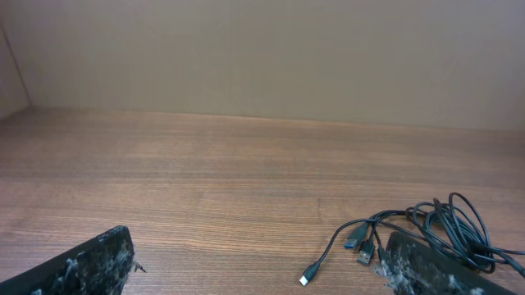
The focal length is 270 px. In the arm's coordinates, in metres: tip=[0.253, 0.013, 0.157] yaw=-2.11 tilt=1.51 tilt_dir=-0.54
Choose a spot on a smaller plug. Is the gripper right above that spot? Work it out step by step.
Smaller plug: at (367, 249)
Where the gripper would land: below the picture
Gap right in the picture ≈ 0.125 m
Gap up in the picture ≈ 0.140 m
Picture right, in the arm's axes = (cos(yaw), sin(yaw)) = (cos(-2.11), sin(-2.11)) = (-0.513, -0.858)
Picture up, in the arm's axes = (-sin(yaw), cos(yaw)) = (0.858, -0.513)
Move = gap right × picture right + gap up × picture up = 0.125 × (-0.513, -0.858) + 0.140 × (0.858, -0.513) = (0.056, -0.179) m
Target = tip + move = (0.253, 0.013) + (0.056, -0.179) = (0.309, -0.166) m
Distance to move = √(0.056² + (-0.179)²) = 0.188 m
Lined up (within 0.02 m)? 0.188 ≥ 0.02, so no
